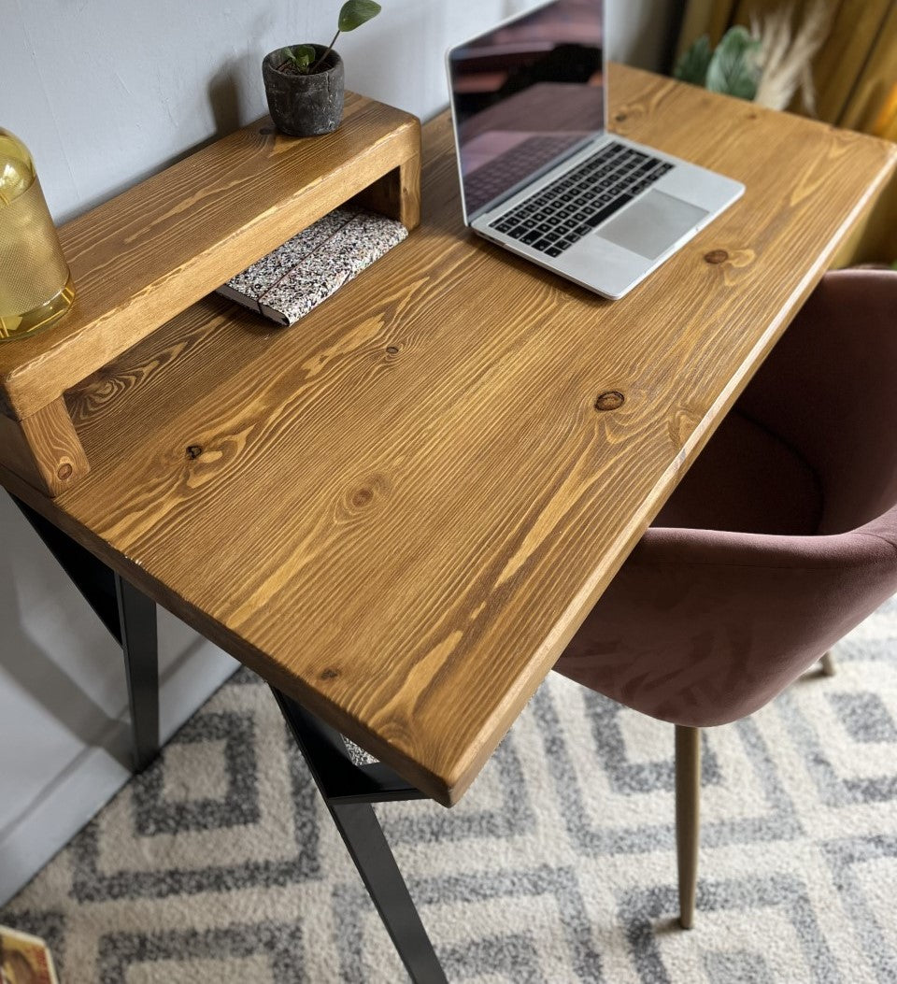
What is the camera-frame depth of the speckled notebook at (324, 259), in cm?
91.5
